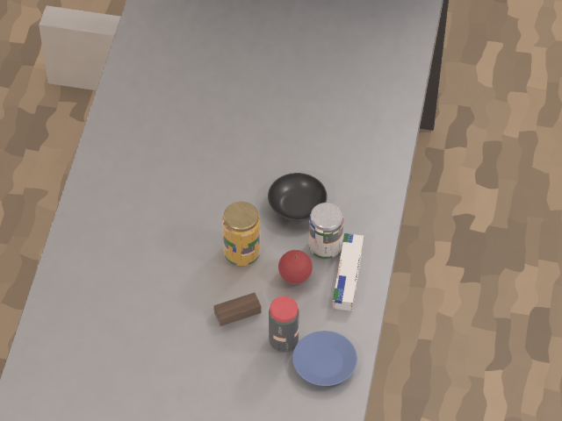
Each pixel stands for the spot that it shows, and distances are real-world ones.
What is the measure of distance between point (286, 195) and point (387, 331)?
2.477ft

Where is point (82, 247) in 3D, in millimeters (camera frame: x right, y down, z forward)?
(-484, 91, 4255)

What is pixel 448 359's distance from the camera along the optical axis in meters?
4.879

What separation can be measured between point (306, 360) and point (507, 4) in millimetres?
2031

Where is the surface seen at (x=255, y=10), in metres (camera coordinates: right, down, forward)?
(-0.068, -0.542, 4.725)

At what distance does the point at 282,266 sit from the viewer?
13.618 ft

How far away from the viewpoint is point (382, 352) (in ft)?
16.051

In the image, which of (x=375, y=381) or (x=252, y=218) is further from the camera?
(x=375, y=381)

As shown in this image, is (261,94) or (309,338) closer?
(309,338)

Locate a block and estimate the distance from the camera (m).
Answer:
(237, 309), 4.113 m

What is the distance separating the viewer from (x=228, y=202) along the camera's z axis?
170.82 inches

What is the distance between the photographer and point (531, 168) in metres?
5.281

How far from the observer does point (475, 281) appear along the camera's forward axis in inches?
198.28

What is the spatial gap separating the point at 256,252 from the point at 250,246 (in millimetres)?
48

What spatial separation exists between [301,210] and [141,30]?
2.414 ft

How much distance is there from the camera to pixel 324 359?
406.3cm

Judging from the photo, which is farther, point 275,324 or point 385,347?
point 385,347

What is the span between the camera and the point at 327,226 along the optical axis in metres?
4.135
